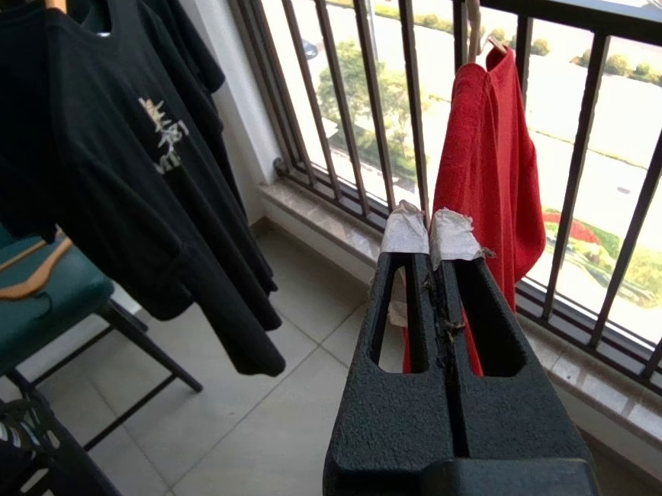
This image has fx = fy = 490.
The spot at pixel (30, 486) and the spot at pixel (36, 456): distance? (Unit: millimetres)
41 mm
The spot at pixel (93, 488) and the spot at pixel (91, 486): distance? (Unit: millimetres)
3 mm
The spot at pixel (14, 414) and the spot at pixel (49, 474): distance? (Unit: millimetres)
99 mm
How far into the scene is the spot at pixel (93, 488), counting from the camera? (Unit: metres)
0.595 m
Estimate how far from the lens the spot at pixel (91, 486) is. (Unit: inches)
23.5 in
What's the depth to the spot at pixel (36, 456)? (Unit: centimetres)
63.2 cm
